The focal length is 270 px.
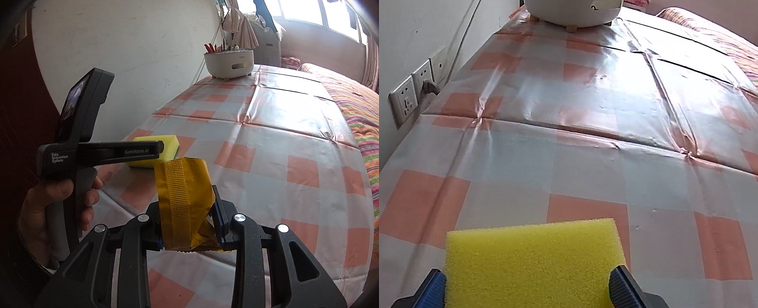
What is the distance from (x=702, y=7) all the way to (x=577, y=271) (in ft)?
9.04

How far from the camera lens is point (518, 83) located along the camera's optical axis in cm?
28.7

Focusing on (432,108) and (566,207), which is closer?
(566,207)

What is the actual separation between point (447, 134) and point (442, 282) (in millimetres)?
143

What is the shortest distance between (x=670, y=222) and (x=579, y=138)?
0.10m

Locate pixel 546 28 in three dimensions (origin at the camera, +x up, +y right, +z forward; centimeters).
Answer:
(23.3, -3.3, 45.2)

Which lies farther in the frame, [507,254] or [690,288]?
[690,288]

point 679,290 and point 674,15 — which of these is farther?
point 674,15

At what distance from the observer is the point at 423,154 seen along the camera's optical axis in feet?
0.63

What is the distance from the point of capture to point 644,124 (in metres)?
0.27

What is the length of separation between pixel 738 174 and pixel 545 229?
8.85 inches

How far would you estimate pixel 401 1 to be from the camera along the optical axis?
1.308 ft

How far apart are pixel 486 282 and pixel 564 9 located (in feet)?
1.48

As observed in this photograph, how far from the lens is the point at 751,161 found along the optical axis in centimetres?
26.8

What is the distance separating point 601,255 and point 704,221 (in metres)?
0.11

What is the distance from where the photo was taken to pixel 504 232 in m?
0.13

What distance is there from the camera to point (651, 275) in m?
0.15

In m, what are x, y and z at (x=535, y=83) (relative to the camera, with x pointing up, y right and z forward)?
(0.080, -0.035, 0.291)

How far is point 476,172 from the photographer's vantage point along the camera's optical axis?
18.6cm

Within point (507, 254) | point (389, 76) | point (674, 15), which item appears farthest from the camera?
point (674, 15)

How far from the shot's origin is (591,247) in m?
0.13

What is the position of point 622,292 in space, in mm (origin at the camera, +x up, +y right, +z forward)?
(-56, 24, 98)

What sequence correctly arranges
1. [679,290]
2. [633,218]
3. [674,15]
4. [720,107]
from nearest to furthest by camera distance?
1. [679,290]
2. [633,218]
3. [720,107]
4. [674,15]
